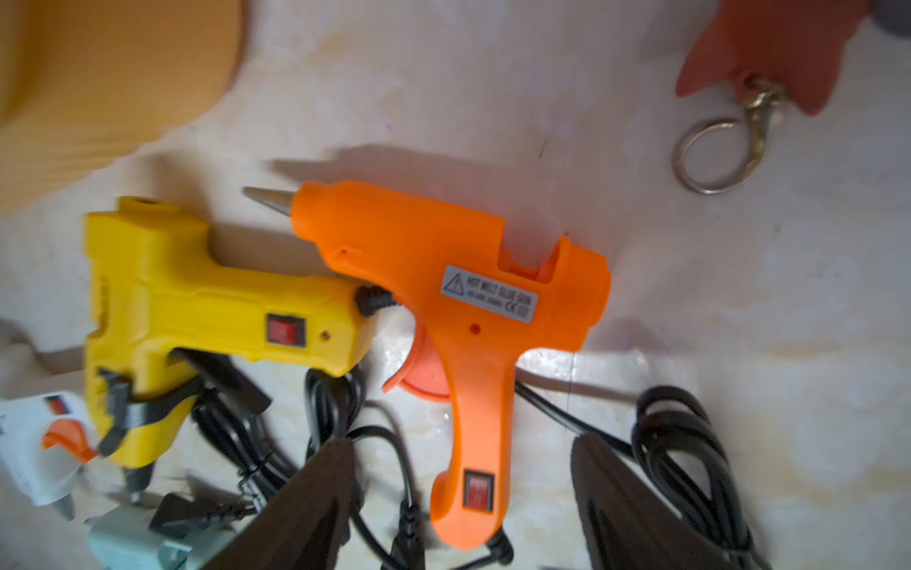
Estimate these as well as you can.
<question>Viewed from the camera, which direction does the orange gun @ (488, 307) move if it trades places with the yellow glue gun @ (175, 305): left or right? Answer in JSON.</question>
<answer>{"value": "left"}</answer>
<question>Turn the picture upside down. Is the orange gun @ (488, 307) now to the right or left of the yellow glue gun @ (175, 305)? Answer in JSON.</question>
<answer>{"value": "left"}</answer>
